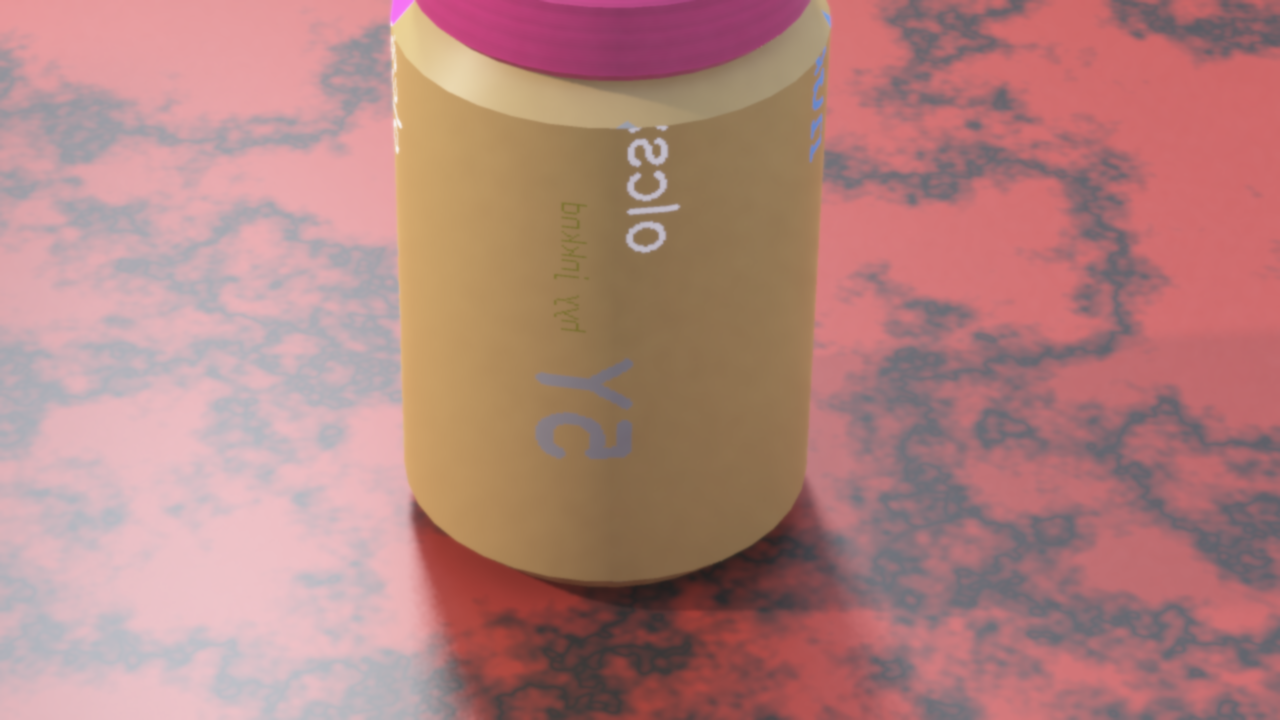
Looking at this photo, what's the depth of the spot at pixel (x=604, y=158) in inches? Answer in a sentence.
That's 19.0 inches.
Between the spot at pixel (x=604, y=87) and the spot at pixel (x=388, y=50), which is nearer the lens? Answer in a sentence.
It looks like the spot at pixel (x=604, y=87) is nearer.
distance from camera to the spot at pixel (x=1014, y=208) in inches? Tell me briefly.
Around 24.7 inches.
